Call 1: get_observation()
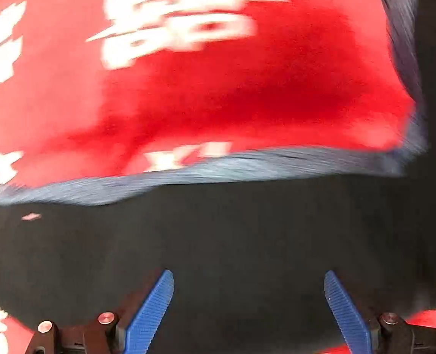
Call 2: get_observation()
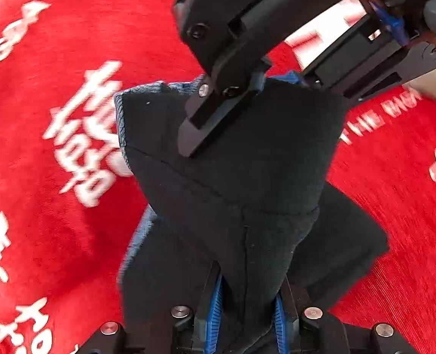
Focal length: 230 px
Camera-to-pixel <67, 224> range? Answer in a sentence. It's about 333 millimeters away.
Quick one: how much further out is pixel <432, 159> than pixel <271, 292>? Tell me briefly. 112 millimeters more distance.
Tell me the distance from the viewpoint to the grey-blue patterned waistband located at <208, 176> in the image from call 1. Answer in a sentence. I'd say 240 millimeters.
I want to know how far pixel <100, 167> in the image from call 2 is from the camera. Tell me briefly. 320 millimeters.
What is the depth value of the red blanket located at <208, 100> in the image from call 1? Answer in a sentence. The camera is 264 millimeters from the red blanket located at <208, 100> in the image from call 1.
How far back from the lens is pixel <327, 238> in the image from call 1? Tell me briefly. Roughly 179 millimeters from the viewpoint.
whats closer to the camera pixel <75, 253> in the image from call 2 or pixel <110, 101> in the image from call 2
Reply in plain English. Pixel <110, 101> in the image from call 2, by the look of it.
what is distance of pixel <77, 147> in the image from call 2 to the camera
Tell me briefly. Estimated at 304 millimeters.
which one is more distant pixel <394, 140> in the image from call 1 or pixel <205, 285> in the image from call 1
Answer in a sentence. I'd go with pixel <394, 140> in the image from call 1.
